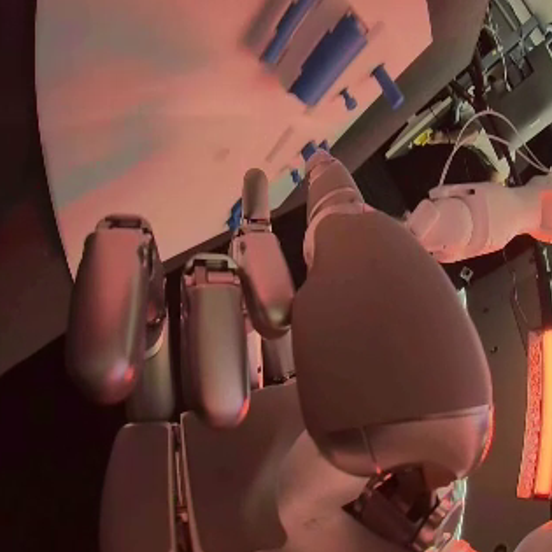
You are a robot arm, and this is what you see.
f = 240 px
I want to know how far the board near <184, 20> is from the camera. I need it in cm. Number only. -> 8.0
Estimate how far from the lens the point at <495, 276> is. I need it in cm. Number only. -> 213.1
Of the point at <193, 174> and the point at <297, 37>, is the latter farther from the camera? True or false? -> false
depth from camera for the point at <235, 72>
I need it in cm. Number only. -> 12.8
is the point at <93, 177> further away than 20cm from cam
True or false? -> false
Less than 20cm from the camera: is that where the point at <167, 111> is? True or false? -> true
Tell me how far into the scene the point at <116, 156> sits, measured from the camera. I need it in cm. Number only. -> 12.3
